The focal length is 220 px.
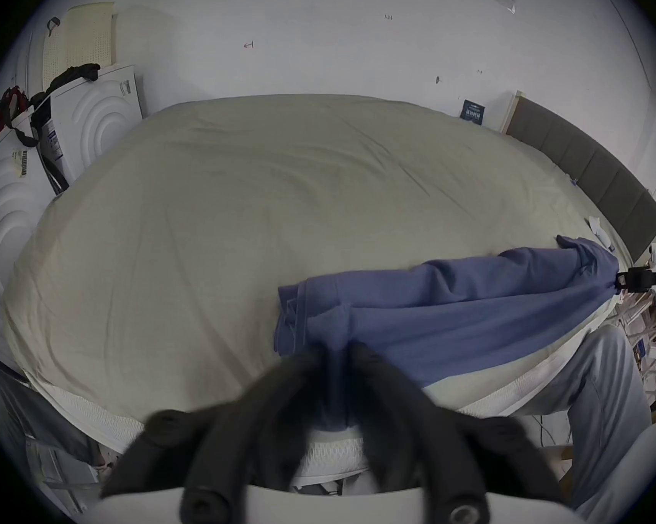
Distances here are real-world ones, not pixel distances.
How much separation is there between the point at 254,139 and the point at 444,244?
0.37m

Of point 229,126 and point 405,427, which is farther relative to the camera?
point 229,126

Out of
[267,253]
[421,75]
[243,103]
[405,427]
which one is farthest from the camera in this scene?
[421,75]

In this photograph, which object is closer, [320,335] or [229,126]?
[320,335]

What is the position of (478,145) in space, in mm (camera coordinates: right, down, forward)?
(482, -376, 519)

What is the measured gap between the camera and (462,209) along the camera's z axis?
265 mm

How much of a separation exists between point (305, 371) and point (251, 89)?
1.20m

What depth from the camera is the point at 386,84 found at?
826 millimetres

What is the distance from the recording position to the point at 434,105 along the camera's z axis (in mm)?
908

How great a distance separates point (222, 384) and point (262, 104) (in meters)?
0.77

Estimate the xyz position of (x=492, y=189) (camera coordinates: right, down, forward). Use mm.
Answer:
(321, -140, 327)

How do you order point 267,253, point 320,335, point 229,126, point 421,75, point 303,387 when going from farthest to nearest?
point 421,75 > point 229,126 > point 267,253 > point 320,335 > point 303,387

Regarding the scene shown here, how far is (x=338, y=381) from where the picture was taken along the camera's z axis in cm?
9.1

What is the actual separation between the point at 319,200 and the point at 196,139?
1.189ft

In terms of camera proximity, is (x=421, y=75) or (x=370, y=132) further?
(x=421, y=75)

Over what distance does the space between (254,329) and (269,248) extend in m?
0.08

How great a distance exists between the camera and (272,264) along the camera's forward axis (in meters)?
0.19

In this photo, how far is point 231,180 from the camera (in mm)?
265

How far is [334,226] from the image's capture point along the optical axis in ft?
0.72

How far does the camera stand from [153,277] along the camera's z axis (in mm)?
167

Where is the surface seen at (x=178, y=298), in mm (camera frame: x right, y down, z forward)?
(-129, 32, 158)

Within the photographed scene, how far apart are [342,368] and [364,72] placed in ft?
3.95

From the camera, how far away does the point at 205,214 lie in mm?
222
